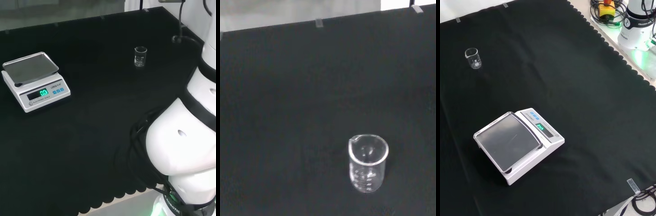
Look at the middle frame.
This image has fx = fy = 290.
Operator: In three-dimensional space, how far apart are point x=324, y=85 and point x=279, y=6 (inches)?
Robot: 23.0 in
Operator: Judging from the image, how far is point x=278, y=148 from point x=258, y=65 (inches)?
Robot: 10.2 in
Operator: Which is closer to where the photo was taken from, point x=258, y=65 or point x=278, y=148?
Robot: point x=278, y=148
Operator: Next: point x=279, y=6 or point x=324, y=43, which is closer to the camera?
Robot: point x=324, y=43
Operator: Can you tell how far point x=324, y=85 is from the camera (inches)?
Robot: 24.6 in
Operator: How far into the scene is point x=372, y=159, counting from the camera (inches)?
Robot: 17.1 in
